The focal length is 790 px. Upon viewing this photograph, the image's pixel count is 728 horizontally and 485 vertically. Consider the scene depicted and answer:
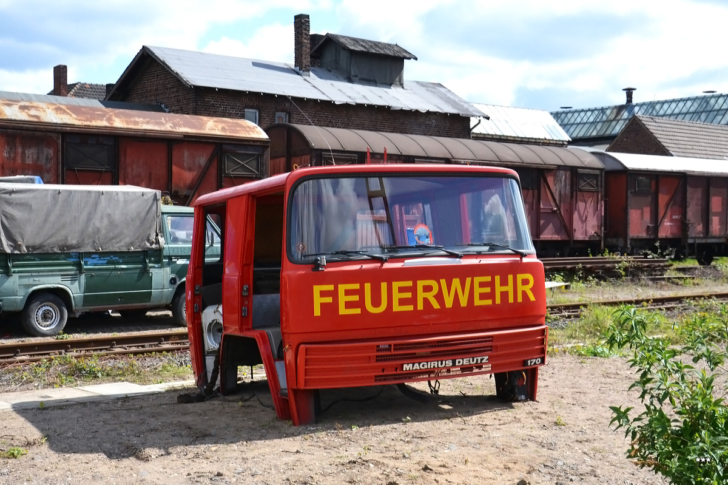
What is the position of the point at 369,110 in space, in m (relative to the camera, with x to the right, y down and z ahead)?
(0.23, -5.28, 31.88)

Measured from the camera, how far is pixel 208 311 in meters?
7.29

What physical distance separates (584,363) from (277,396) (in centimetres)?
432

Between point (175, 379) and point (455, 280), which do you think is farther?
point (175, 379)

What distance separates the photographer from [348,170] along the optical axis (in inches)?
228

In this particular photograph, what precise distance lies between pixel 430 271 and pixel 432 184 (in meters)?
0.76

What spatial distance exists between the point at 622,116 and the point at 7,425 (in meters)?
61.5

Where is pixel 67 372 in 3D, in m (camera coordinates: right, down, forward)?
(-3.41, 1.50, 9.15)

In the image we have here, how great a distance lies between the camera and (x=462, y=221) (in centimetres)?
616

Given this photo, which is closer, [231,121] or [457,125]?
[231,121]

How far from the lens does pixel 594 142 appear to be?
6138 cm

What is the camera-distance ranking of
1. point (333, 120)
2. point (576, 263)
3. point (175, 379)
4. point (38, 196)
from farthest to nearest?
1. point (333, 120)
2. point (576, 263)
3. point (38, 196)
4. point (175, 379)

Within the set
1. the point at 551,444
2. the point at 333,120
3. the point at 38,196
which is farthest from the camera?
the point at 333,120

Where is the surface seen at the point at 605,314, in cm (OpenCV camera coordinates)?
(375, 111, 1230)

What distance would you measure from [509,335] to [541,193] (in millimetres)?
16605

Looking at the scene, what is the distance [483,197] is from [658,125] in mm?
43703

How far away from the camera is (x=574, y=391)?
283 inches

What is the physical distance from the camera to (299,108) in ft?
95.8

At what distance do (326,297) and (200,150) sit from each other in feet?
38.2

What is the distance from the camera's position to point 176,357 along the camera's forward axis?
33.3ft

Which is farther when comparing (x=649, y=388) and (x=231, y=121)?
(x=231, y=121)

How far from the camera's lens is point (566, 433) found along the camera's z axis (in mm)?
5621

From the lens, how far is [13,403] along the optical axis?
7.38 meters
